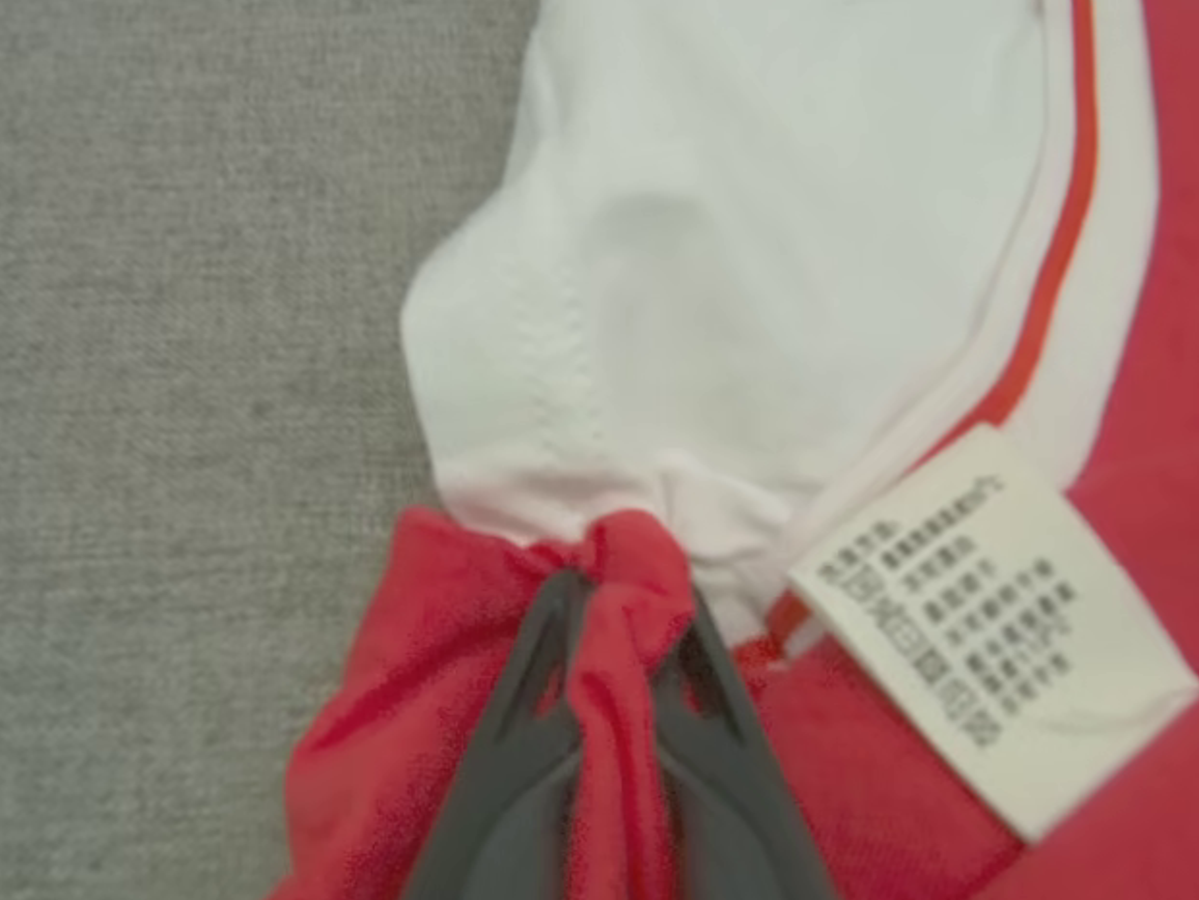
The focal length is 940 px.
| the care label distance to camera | 8.9 centimetres. |
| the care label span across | 3.4 centimetres. |
